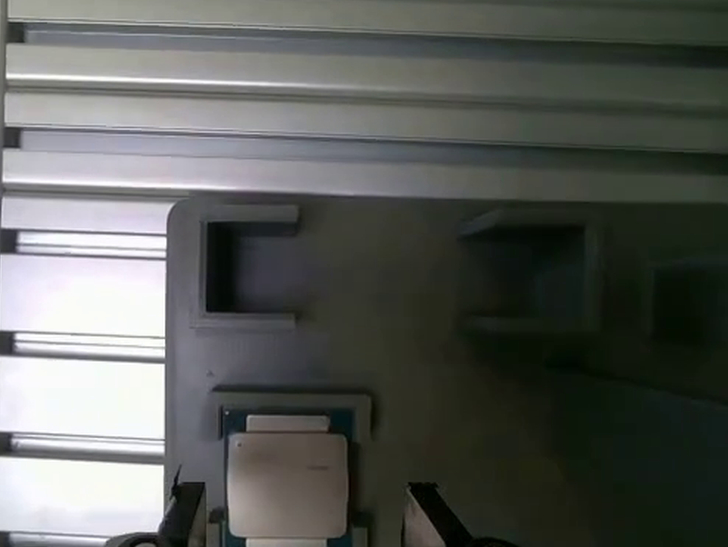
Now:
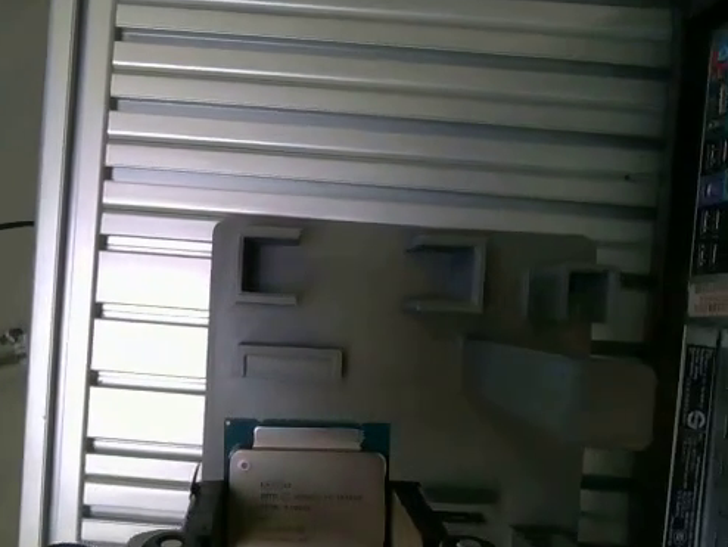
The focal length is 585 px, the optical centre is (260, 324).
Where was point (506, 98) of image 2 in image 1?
[609, 1]
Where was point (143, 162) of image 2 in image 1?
[64, 120]
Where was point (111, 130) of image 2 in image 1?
[12, 73]
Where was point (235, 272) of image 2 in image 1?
[195, 278]
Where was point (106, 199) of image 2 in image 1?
[8, 177]
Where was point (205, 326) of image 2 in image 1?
[161, 361]
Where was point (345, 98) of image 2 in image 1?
[362, 11]
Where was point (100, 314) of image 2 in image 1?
[7, 349]
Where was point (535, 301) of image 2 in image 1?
[671, 311]
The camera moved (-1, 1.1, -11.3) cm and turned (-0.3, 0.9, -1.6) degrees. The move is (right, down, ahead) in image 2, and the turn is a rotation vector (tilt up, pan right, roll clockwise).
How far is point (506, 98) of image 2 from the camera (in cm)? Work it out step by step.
In image 1: (609, 1)
Lens distortion: small
Without the rotation = (609, 1) rotated by (0.3, -0.9, 1.6) degrees = (606, 10)
Parallax in x = 606 − 506 = 100 px
Pixels from centre = 606 − 260 = 346 px
Depth = (focal length × move right − pixels from centre × move ahead) ÷ parallax = (585 × (-1) − 346 × (-11.3)) ÷ 100 = (-585 − (-3909.8)) ÷ 100 = 3324.8 ÷ 100 = 33.2 cm
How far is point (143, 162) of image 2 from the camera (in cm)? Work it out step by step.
In image 1: (64, 120)
Lens distortion: small
Without the rotation = (64, 120) rotated by (0.3, -0.9, 1.6) degrees = (59, 110)
Parallax in x = 59 − 143 = -84 px
Pixels from centre = 59 − 260 = -201 px
Depth = (focal length × move right − pixels from centre × move ahead) ÷ parallax = (585 × (-1) − (-201) × (-11.3)) ÷ (-84) = (-585 − 2271.3) ÷ (-84) = -2856.3 ÷ (-84) = 34.0 cm
